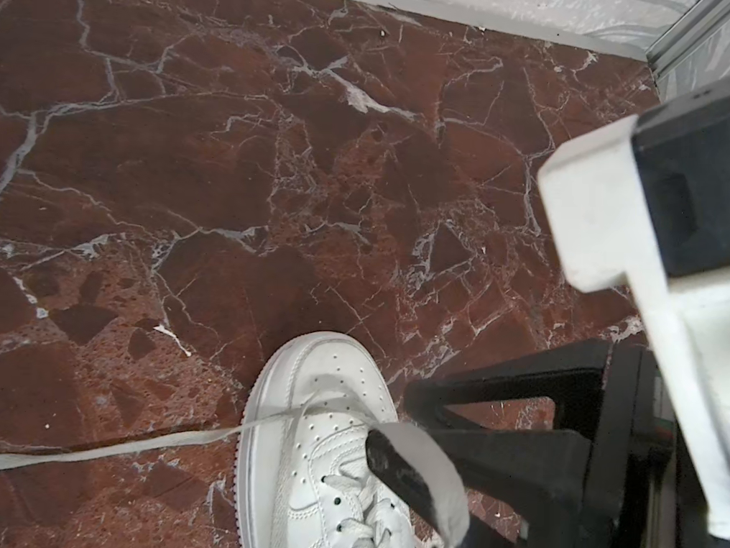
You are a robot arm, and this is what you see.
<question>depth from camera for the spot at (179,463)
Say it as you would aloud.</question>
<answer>thirty-one centimetres</answer>
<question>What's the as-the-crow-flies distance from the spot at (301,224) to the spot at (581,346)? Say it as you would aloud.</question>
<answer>twenty-seven centimetres</answer>
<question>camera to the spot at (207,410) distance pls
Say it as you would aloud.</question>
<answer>thirty-three centimetres</answer>
